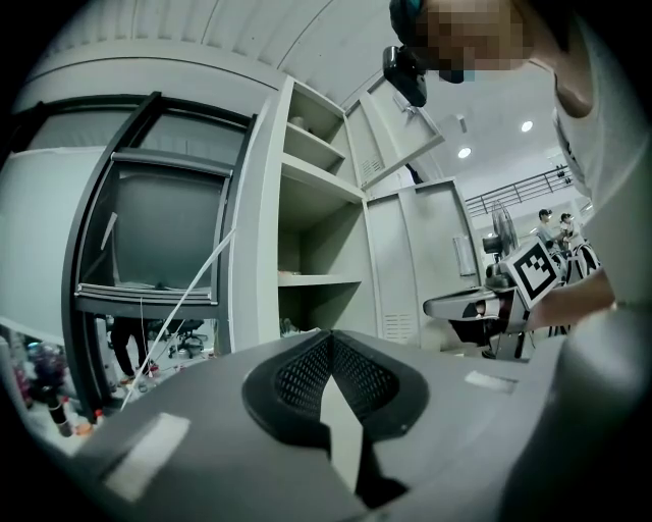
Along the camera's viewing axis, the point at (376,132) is 36.1 centimetres out.
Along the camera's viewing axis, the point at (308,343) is 8.8 centimetres out.
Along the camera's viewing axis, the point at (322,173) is 32.4 centimetres out.
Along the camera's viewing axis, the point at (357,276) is 41.5 centimetres out.
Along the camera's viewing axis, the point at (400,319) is 33.2 centimetres out.
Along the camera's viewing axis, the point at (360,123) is 42.8 centimetres out.
